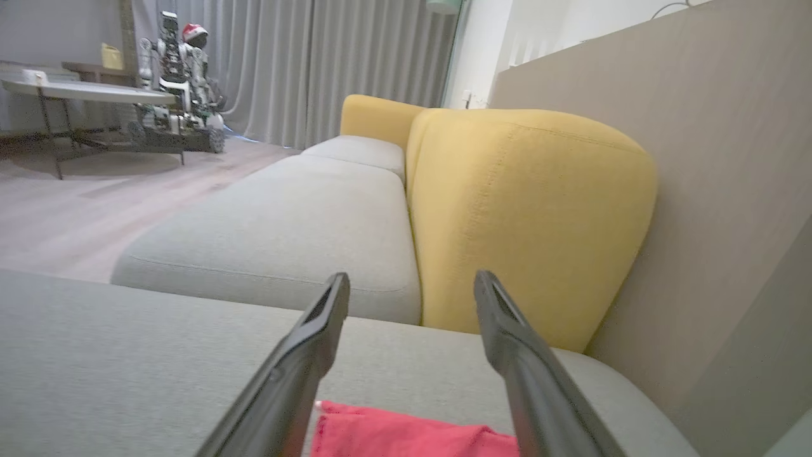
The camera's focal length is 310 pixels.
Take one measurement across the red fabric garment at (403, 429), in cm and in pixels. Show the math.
True span ≈ 13.6 cm
Endpoints: (316, 429), (490, 429)
Span in the image = 490 − 316 = 174 px
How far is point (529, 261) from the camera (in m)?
0.48
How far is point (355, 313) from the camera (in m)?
0.56
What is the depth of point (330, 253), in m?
0.61
